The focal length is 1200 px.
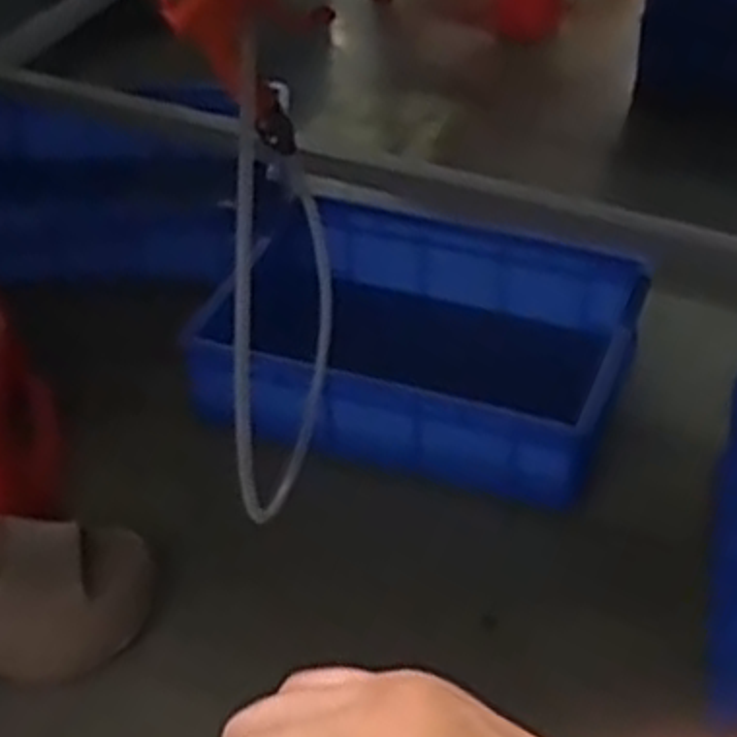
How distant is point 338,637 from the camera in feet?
3.279

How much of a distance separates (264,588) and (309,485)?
10.8cm

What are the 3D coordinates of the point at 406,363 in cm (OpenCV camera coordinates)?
(4.8, -0.6, 152.2)

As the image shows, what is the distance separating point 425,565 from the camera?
104.6 cm

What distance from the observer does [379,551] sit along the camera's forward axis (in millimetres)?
1051

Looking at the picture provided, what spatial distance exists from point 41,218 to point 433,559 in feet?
2.335

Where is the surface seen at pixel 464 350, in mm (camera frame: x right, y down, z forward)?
(117, -22, 1461)

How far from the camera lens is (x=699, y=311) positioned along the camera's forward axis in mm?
1364

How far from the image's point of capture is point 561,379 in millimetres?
1449

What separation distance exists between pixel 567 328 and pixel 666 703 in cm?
52.7

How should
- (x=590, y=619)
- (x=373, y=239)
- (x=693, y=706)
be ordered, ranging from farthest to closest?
(x=373, y=239), (x=590, y=619), (x=693, y=706)

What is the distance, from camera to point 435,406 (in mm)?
1100

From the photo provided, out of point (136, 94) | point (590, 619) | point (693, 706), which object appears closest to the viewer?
point (693, 706)

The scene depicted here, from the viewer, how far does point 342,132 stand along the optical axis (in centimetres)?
173.1

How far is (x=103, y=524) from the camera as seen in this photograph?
104.2cm

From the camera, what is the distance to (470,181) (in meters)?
1.284

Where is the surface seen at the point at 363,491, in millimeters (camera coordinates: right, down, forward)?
(-4, 112, 1087)

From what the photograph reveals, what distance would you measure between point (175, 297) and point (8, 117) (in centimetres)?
39.5

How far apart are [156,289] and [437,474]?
388mm

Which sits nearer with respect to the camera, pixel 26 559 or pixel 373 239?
pixel 26 559

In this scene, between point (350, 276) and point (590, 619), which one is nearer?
point (590, 619)

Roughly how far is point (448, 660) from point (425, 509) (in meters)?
0.145

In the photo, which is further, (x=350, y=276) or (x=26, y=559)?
(x=350, y=276)
